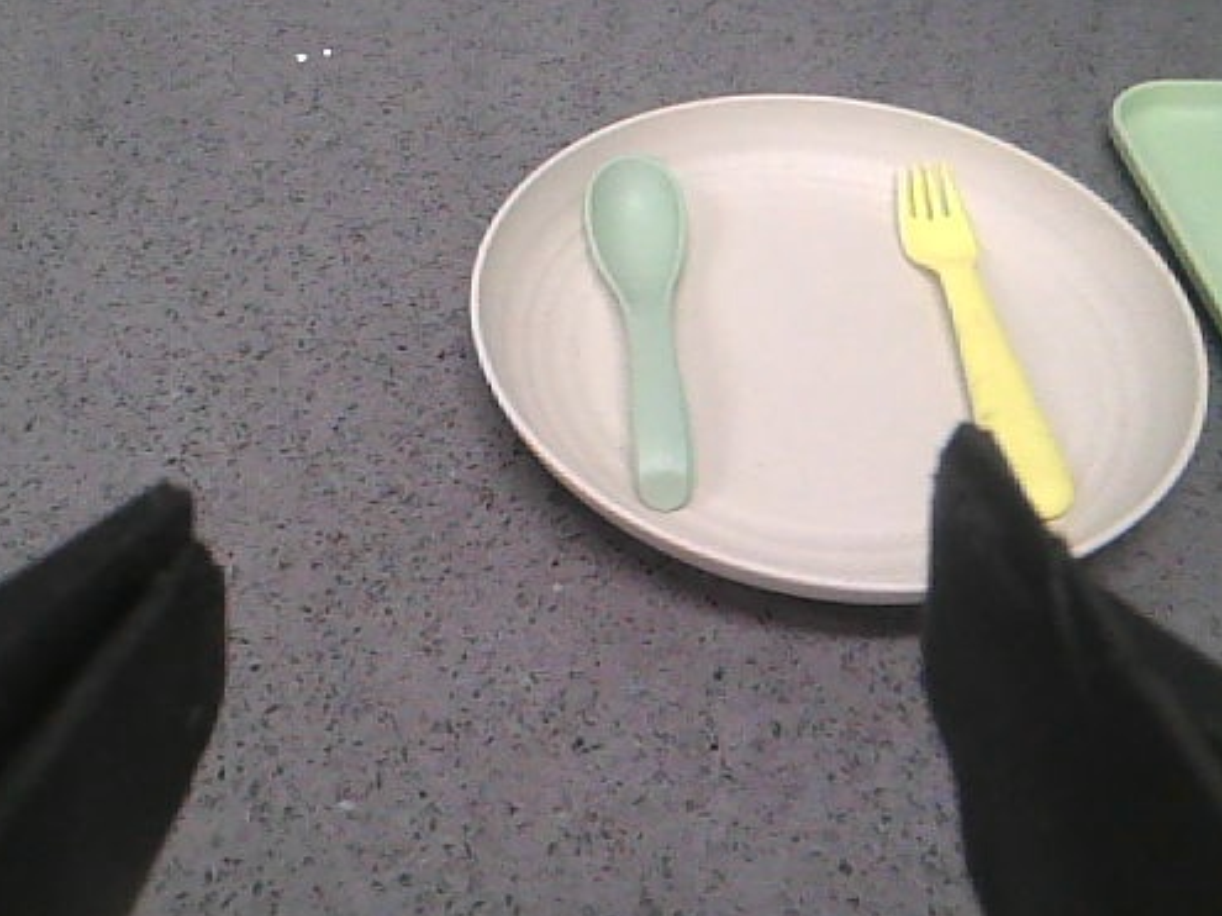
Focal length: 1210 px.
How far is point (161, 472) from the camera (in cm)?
36.3
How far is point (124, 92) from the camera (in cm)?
51.9
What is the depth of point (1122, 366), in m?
0.388
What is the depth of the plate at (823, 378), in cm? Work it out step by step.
True size ~ 22.0 cm
Edges: (477, 349), (1203, 349)
Apparent size = 1203 - 477 = 726 px
Depth = focal length * true size / apparent size = 1210 * 22.0 / 726 = 36.7 cm
